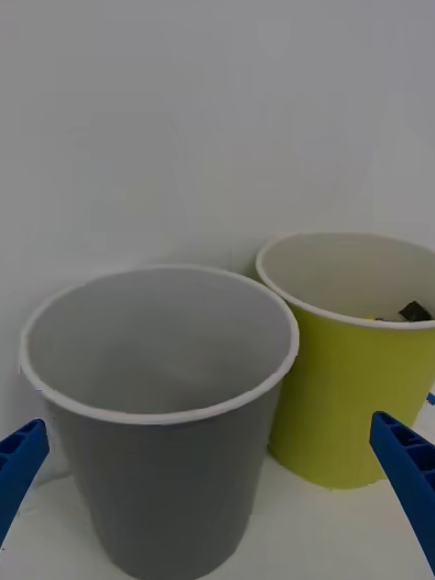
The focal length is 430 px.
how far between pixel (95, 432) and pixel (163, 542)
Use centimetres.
14.2 centimetres
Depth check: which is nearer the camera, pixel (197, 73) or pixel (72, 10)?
pixel (72, 10)
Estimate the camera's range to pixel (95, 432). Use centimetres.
25.9 centimetres
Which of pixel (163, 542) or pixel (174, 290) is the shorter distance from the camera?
pixel (163, 542)
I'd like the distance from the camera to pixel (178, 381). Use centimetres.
44.1 centimetres
